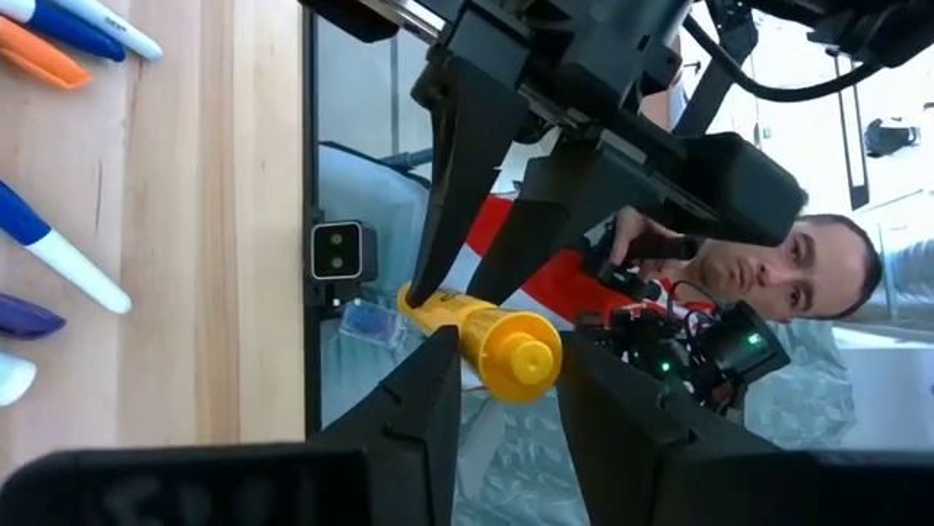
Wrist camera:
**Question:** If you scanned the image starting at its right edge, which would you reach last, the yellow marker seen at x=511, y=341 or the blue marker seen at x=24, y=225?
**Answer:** The blue marker.

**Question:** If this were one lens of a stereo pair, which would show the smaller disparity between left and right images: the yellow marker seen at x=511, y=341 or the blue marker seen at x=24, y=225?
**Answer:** The blue marker.

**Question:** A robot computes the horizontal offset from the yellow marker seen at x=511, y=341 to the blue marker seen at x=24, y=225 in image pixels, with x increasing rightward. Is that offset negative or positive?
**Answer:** Negative.

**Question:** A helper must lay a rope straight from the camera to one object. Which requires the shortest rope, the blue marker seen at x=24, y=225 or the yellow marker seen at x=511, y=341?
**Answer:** The yellow marker.

